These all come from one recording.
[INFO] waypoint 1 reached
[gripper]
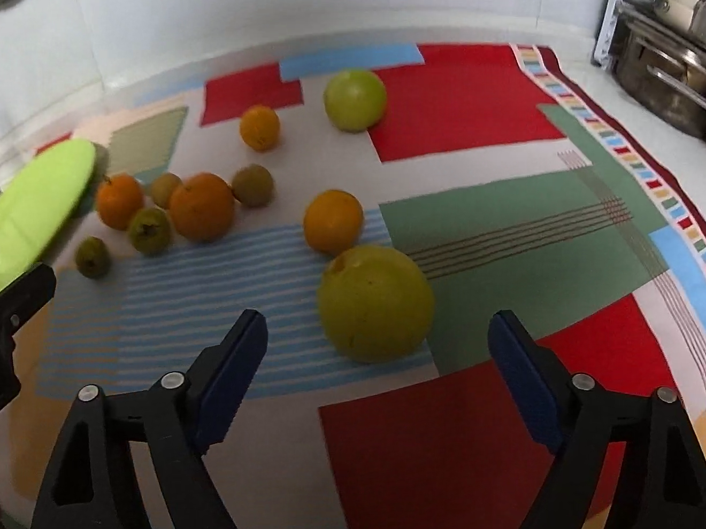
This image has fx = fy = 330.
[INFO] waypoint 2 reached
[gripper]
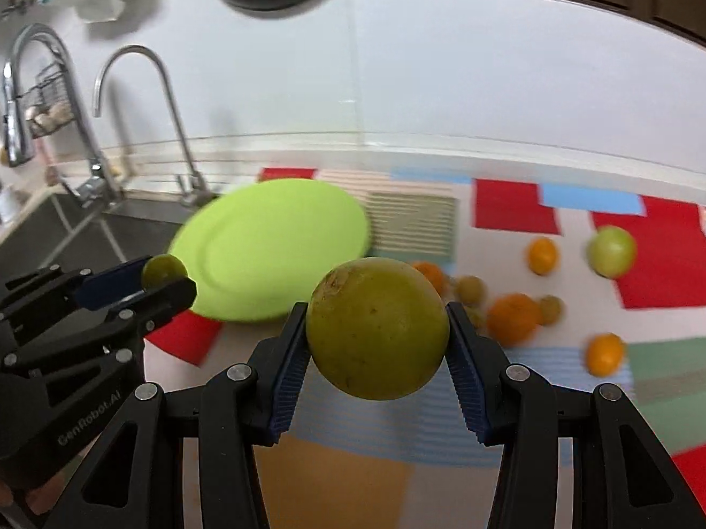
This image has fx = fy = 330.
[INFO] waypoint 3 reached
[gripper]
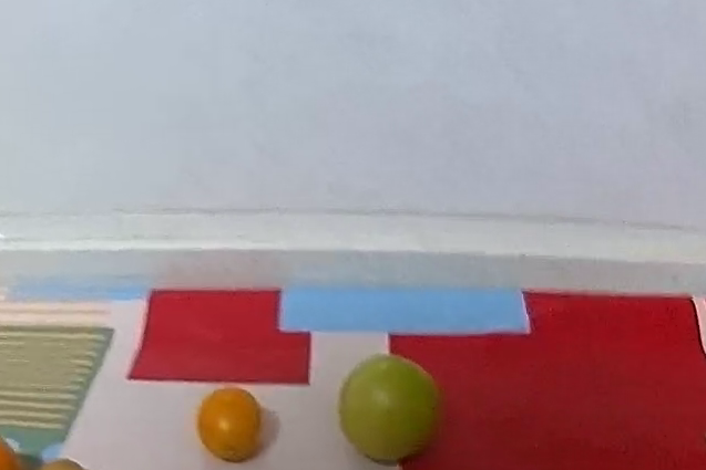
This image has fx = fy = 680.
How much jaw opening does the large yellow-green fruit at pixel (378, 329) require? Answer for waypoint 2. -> 44 mm.
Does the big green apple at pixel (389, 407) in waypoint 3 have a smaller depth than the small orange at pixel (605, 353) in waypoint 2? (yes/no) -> No.
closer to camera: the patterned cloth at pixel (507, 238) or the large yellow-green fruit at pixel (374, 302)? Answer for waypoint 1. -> The large yellow-green fruit.
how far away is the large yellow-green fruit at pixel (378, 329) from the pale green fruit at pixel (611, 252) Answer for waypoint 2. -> 276 mm.
